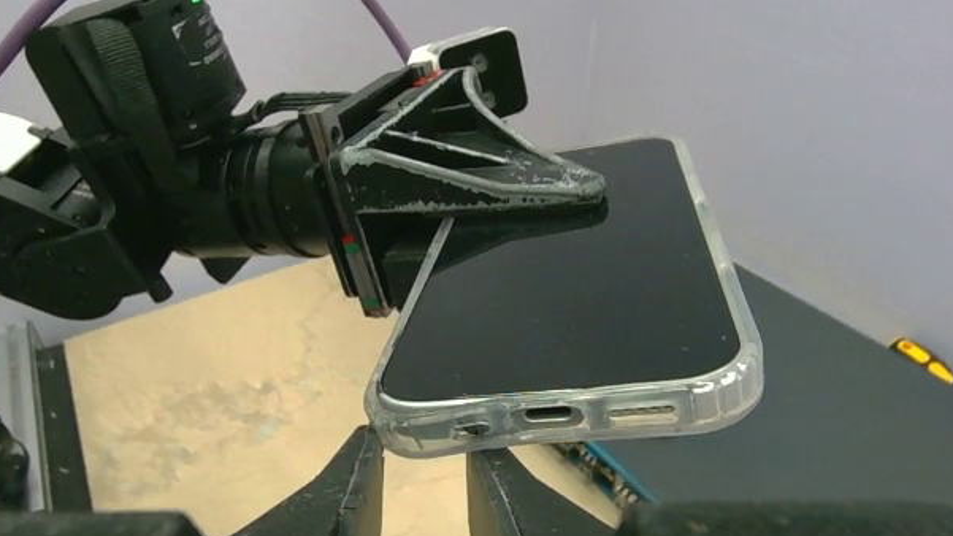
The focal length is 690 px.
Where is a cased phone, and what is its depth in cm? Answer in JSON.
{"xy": [576, 336], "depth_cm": 13.9}
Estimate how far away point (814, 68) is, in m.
0.648
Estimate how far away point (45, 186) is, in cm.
30.1
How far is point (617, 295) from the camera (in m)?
0.152
